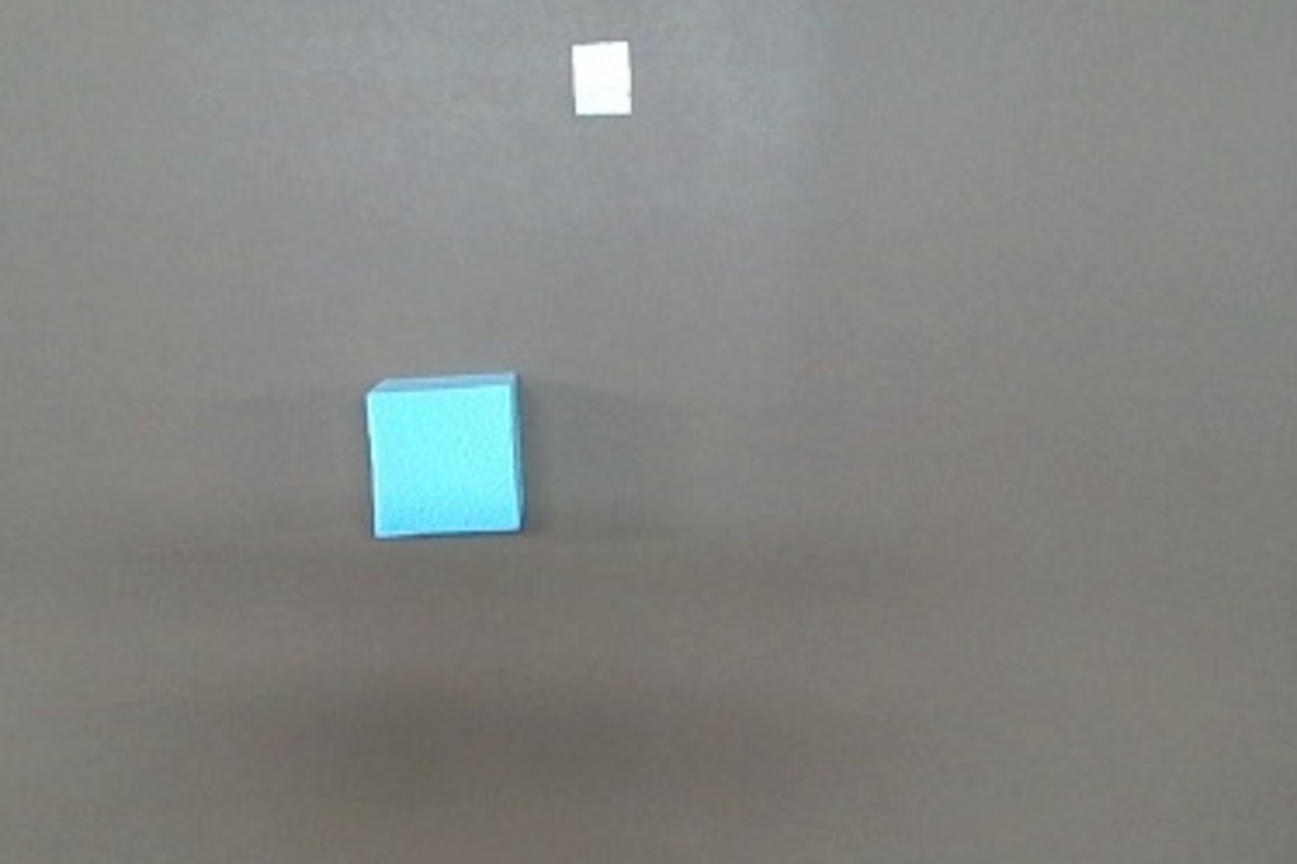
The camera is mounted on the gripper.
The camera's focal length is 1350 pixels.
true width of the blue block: 0.059 m
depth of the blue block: 0.547 m
